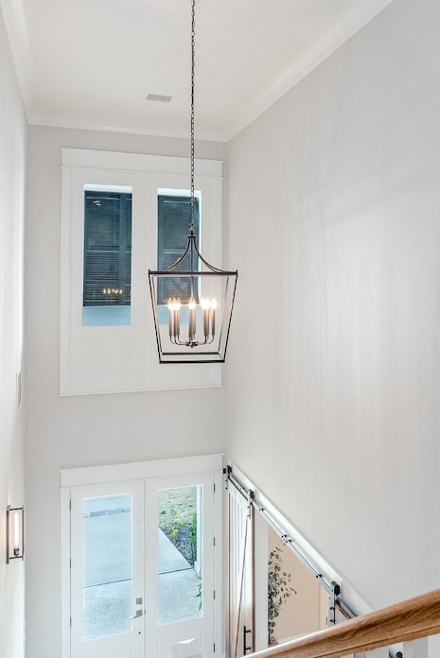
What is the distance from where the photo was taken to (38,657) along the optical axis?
4.87m

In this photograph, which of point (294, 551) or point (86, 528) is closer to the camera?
point (294, 551)

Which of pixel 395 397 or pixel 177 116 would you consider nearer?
pixel 395 397

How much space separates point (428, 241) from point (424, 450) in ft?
2.89

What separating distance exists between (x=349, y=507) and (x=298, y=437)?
71 cm

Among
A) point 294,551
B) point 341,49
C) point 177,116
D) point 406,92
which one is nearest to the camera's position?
point 406,92

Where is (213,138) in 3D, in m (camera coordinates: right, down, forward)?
(-0.06, -1.76, 4.98)

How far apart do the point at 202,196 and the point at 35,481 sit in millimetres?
2876

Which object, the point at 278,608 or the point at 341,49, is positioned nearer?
the point at 341,49

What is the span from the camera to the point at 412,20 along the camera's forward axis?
90.2 inches

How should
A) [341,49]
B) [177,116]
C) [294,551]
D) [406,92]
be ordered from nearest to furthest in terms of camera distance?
[406,92] < [341,49] < [294,551] < [177,116]

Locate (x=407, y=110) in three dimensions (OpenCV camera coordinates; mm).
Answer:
(828, -969, 2337)

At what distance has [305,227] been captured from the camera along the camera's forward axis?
340 centimetres

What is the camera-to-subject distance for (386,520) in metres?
2.62

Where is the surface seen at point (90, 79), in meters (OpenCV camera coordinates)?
(-0.93, -1.78, 3.88)

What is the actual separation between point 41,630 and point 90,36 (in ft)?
15.2

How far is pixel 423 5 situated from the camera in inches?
87.3

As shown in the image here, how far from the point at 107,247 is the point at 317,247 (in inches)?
89.0

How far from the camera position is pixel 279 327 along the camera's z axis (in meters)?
3.88

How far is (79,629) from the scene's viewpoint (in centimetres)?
502

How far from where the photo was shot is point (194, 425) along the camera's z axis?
5225mm

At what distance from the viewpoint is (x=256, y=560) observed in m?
4.62

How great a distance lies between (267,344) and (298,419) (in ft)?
2.38
